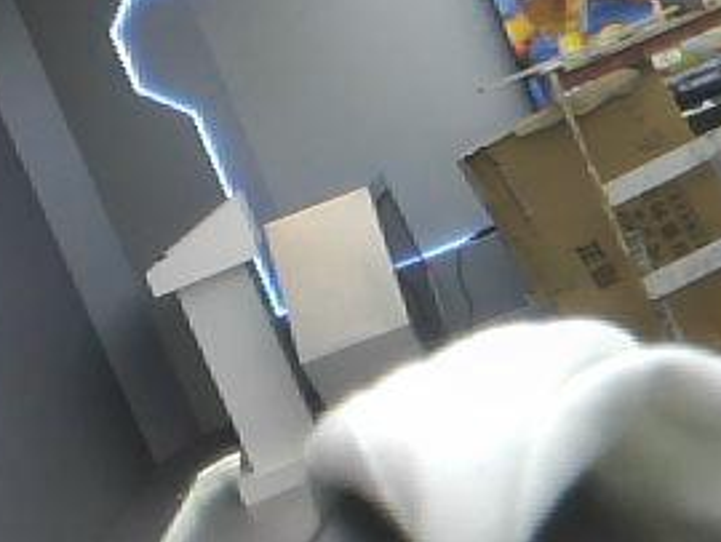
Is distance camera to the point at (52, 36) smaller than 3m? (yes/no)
no
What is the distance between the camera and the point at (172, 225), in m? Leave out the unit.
6.37
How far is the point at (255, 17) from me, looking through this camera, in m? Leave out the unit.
6.11
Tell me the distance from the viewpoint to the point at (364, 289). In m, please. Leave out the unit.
5.97
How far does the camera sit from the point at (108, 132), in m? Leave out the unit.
6.37
